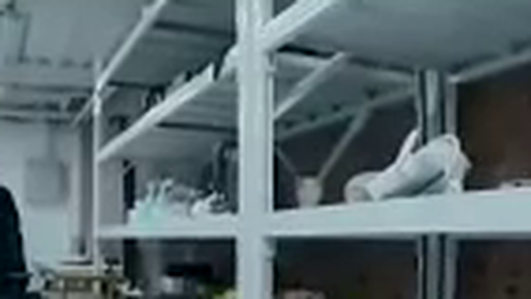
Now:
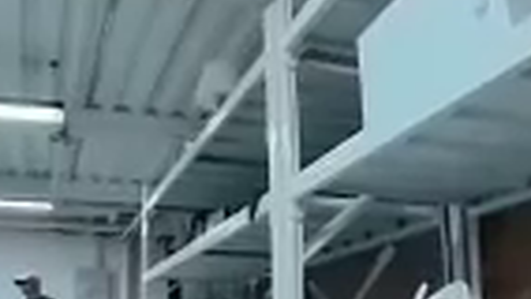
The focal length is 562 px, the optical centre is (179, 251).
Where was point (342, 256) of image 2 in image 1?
[307, 129]
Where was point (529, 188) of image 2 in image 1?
[513, 54]
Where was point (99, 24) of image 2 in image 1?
out of view
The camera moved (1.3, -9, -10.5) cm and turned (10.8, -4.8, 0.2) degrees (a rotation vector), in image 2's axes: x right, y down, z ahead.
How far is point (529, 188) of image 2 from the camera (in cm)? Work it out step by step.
In image 1: (513, 54)
Lens distortion: too large to triangulate
Depth ≈ 132.3 cm
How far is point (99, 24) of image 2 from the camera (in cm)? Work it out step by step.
In image 1: out of view, so can't triangulate
Depth ≈ 328.2 cm
